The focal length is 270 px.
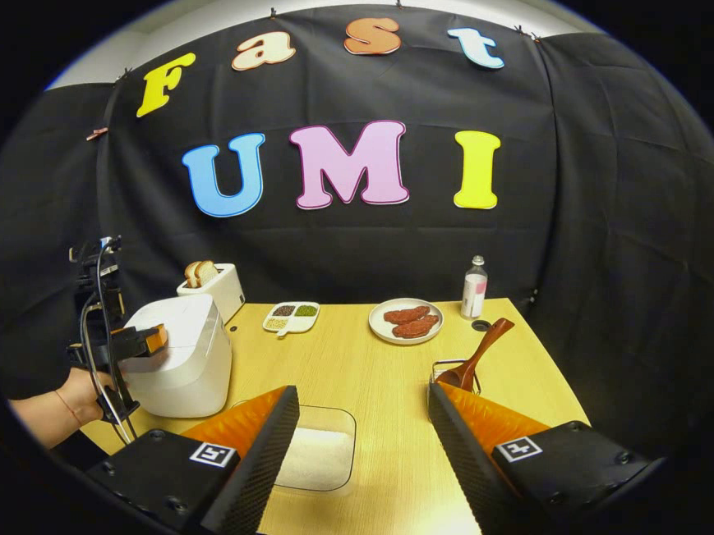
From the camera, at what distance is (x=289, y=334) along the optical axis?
2.221 ft

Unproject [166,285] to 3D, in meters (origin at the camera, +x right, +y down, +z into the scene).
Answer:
(-0.774, 0.079, 0.860)

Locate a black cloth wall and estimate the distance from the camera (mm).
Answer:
(573, 219), 714 mm

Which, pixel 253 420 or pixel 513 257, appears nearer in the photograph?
pixel 253 420

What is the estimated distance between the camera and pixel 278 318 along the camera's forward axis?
742 millimetres

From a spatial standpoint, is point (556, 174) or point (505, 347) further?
point (556, 174)

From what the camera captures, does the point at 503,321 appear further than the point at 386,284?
No

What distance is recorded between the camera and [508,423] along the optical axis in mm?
80

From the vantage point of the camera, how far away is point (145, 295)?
2.752ft

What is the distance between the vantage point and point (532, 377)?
41.6 centimetres

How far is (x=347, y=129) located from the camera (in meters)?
0.71

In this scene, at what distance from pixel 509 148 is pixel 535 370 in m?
0.80

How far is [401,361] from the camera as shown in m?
0.54

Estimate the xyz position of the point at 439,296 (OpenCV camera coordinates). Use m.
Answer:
(0.308, 0.122, 0.935)

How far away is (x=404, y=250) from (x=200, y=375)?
2.365ft

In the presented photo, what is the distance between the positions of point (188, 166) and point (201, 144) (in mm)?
104

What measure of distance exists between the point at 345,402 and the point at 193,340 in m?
0.30

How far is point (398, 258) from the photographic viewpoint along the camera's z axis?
2.885 feet
